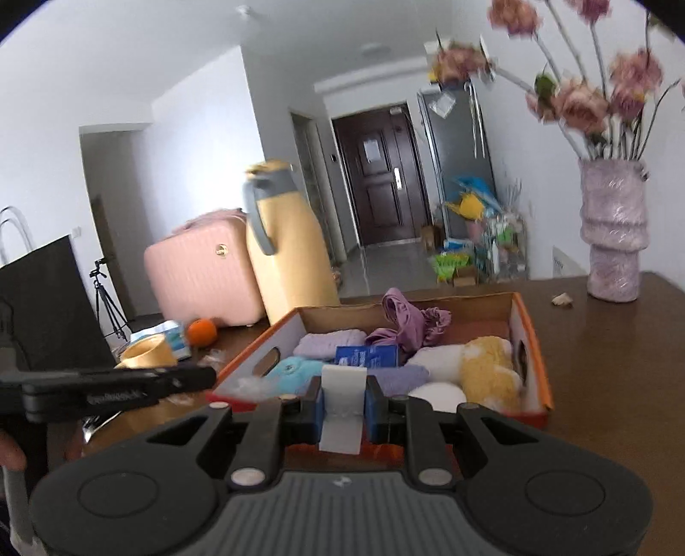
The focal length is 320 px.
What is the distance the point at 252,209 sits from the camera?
1.494ft

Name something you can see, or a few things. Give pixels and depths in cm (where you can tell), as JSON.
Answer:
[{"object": "purple garment", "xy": [407, 319], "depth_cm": 35.6}, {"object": "blue pack", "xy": [368, 355], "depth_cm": 36.4}, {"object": "black paper bag", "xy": [47, 317]}, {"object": "brown table", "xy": [608, 385], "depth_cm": 25.3}]

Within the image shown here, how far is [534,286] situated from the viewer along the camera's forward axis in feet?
1.735

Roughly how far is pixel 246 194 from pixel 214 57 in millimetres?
3129

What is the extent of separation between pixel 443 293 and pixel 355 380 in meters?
0.516

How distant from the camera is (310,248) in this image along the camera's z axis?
530 mm

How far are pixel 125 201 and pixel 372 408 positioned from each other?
448.1 centimetres

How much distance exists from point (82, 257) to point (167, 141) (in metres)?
1.593

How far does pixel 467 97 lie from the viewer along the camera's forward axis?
7.453ft

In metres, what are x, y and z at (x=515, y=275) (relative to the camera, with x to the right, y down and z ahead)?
(1.128, -0.226, 1.869)

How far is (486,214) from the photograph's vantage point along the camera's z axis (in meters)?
2.075

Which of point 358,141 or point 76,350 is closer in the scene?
point 76,350

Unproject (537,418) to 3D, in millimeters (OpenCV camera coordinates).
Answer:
(135, 75, 182)

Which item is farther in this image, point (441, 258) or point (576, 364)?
point (441, 258)

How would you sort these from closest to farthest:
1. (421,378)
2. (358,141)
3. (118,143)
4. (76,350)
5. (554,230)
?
(421,378), (76,350), (554,230), (118,143), (358,141)

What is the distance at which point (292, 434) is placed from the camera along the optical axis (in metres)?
0.092

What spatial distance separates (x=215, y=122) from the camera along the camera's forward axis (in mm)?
2543

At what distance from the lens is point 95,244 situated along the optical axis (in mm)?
2210
